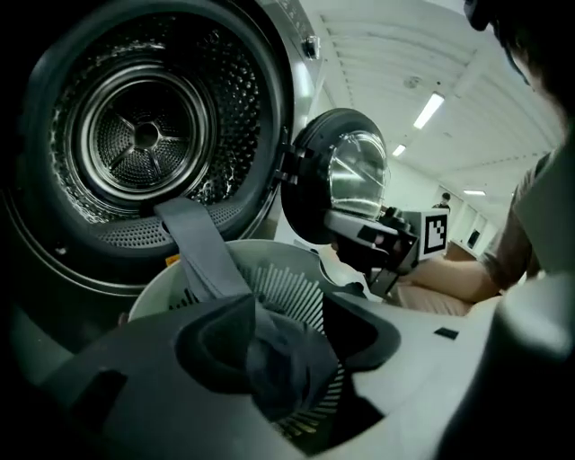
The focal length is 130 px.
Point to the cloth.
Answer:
[269, 351]

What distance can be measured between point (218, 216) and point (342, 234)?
0.244 meters

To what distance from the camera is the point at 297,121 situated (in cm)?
28.6

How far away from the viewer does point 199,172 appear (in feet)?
1.746

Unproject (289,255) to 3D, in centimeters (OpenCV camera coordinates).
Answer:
(0.4, 6.2, 31.3)

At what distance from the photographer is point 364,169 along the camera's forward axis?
0.376 metres

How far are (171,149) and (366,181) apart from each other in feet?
2.474

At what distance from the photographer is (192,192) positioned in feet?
1.804

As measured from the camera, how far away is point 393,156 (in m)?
3.988

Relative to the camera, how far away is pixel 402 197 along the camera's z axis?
420.6cm

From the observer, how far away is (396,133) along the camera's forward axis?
105.76 inches

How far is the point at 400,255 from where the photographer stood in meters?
0.153

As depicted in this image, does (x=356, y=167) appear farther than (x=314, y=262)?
Yes

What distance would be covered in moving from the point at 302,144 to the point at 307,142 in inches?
0.53

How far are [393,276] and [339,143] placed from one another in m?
0.314

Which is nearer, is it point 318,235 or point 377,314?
point 377,314

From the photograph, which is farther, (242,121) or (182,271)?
(242,121)

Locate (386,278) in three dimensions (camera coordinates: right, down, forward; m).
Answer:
(0.148, 0.073, 0.170)
